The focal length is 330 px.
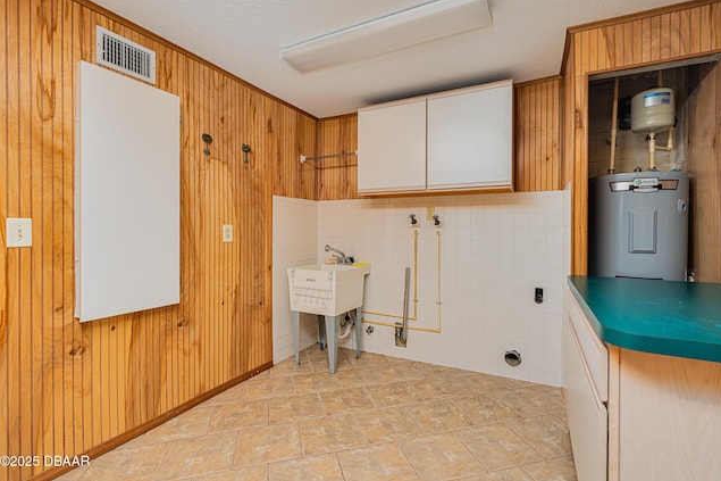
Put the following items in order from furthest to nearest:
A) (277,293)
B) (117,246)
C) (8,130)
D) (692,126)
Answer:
1. (277,293)
2. (692,126)
3. (117,246)
4. (8,130)

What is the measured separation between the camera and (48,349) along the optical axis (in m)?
1.55

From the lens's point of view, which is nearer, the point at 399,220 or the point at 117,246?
the point at 117,246

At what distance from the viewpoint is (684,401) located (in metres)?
0.81

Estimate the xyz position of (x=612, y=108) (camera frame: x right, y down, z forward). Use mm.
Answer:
(1824, -953, 2359)

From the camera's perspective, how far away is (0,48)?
1.40 meters

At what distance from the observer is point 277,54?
2204mm

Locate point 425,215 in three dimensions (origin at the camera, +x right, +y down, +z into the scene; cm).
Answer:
(61, -23, 306)

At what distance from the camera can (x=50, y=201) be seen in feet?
5.09

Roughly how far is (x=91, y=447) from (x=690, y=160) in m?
3.85

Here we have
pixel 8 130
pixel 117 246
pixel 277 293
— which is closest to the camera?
pixel 8 130

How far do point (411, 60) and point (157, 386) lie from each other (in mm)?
2706

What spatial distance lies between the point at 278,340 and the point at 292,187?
4.77ft

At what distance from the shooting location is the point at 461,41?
207cm

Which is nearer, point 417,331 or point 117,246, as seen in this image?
point 117,246

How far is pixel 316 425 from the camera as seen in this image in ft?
6.66

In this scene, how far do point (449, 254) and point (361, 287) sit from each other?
0.87 m

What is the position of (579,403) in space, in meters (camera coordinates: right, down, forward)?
(0.86, 0.64, 1.28)

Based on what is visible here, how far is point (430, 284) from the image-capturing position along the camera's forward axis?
3.03 meters

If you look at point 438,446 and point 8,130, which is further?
point 438,446

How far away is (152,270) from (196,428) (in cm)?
100

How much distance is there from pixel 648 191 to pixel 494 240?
106 cm

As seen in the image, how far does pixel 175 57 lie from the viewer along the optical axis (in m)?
2.09
